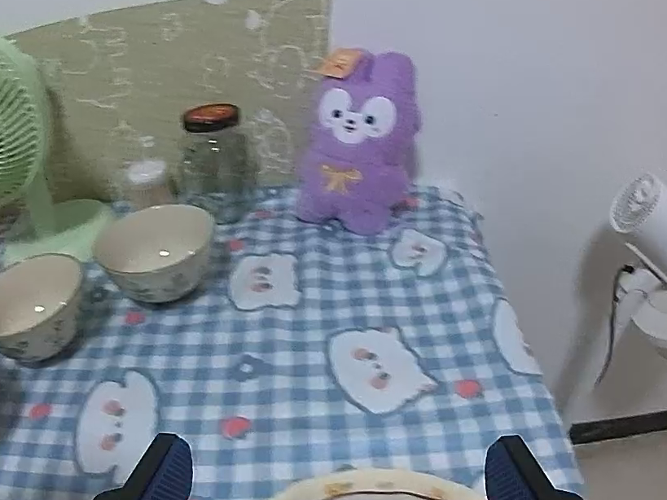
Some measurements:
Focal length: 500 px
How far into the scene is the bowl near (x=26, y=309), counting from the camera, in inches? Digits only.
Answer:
17.4
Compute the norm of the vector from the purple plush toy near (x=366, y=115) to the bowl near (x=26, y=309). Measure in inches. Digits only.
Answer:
16.7
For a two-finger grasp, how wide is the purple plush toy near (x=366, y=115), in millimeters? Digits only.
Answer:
118
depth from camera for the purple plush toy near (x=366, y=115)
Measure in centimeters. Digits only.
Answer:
53.8
